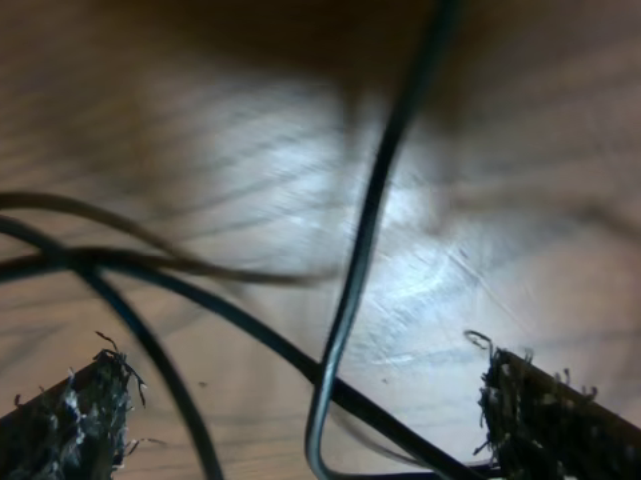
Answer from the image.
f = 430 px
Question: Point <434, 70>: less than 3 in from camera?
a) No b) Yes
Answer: a)

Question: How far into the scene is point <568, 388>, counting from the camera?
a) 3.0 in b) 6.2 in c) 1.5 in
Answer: a)

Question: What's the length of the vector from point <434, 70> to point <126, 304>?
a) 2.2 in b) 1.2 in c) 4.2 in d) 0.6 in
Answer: c)

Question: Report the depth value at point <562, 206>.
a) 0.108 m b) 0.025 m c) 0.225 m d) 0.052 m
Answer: a)

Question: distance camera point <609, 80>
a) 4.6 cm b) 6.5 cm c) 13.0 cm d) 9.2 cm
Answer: d)

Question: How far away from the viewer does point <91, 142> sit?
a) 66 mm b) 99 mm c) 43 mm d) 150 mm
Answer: b)

